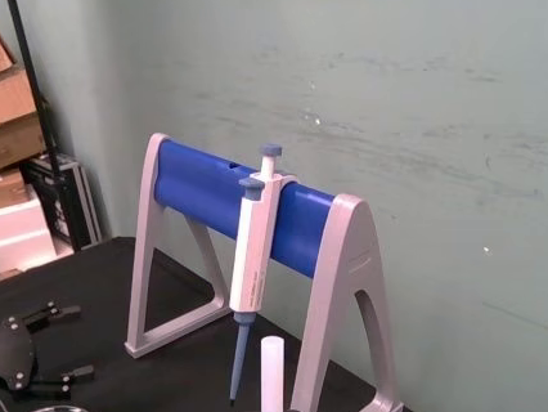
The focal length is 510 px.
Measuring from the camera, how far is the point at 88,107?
61.47 inches

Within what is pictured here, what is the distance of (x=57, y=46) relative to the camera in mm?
1584

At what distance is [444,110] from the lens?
0.708 metres

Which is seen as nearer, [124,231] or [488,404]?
[488,404]

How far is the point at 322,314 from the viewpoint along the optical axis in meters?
0.396

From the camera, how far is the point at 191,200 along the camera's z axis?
1.728ft

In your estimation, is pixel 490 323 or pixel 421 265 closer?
pixel 490 323

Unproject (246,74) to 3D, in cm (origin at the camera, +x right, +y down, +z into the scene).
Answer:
(-5.4, -24.7, 97.4)

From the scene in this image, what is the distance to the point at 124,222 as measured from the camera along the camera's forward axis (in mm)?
1654

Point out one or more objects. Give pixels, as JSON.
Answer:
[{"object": "rod", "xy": [274, 403]}]

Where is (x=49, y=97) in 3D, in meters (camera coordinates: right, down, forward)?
(-0.798, -0.386, 1.776)

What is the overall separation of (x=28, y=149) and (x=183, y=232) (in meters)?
0.778

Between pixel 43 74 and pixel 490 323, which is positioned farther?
pixel 43 74

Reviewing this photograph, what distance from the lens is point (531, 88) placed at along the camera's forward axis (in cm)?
61.9

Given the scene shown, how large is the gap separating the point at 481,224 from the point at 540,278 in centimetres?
10.2

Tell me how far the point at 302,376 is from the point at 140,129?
1075 millimetres

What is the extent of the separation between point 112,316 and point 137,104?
0.757 metres

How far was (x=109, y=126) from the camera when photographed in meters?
1.496
